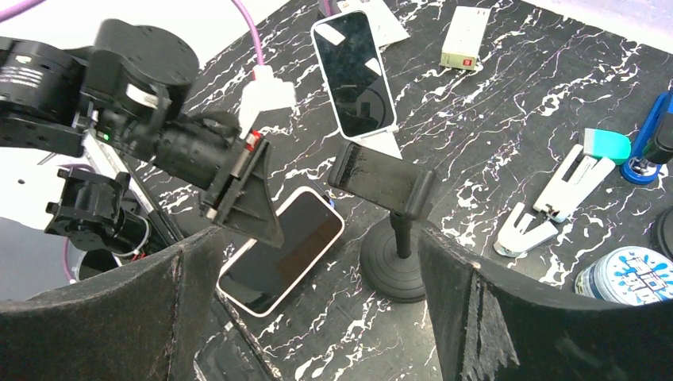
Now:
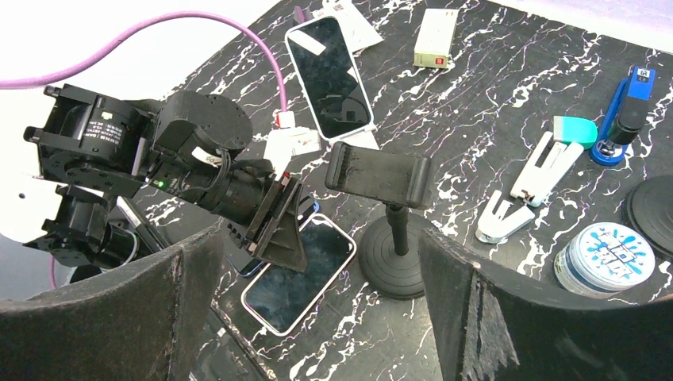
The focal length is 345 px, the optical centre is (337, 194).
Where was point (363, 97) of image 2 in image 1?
[386, 95]
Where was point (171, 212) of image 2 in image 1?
[184, 200]
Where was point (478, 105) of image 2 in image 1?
[504, 112]
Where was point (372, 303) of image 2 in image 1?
[383, 309]
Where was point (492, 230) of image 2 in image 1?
[512, 243]
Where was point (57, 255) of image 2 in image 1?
[73, 237]
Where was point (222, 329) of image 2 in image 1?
[230, 323]
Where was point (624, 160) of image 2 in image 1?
[658, 180]
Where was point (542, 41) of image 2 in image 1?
[577, 47]
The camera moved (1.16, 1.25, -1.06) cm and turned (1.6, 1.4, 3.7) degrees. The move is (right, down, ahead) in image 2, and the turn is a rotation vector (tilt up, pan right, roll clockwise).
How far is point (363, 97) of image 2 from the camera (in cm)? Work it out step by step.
Same point in image 1: (386, 95)
Lens distortion: small
Without the rotation = (386, 95) rotated by (-1.6, -1.4, -3.7) degrees = (371, 103)
Shift in x = 371 - 363 = 8 px, too small to triangulate
Estimated depth: about 45.4 cm
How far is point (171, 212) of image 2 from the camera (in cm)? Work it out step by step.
Same point in image 1: (184, 200)
Lens distortion: small
Without the rotation = (184, 200) rotated by (-1.6, -1.4, -3.7) degrees = (175, 220)
Shift in y = 220 - 212 = 8 px, too small to triangulate
Estimated depth: about 55.4 cm
